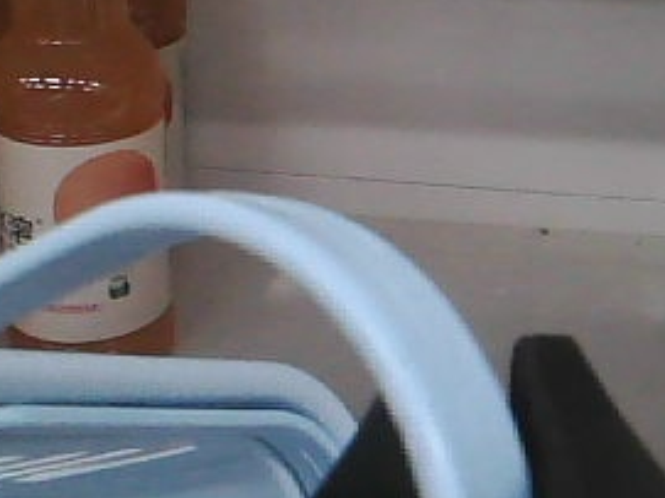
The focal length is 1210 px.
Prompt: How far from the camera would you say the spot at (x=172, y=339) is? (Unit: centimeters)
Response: 50.0 cm

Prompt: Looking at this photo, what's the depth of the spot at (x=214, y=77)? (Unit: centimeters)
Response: 62.9 cm

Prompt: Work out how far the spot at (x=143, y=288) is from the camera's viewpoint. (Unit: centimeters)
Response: 46.9 cm

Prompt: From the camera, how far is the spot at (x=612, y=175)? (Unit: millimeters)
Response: 621 mm

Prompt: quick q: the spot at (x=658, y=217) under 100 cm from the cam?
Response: yes

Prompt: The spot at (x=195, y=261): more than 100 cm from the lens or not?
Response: no

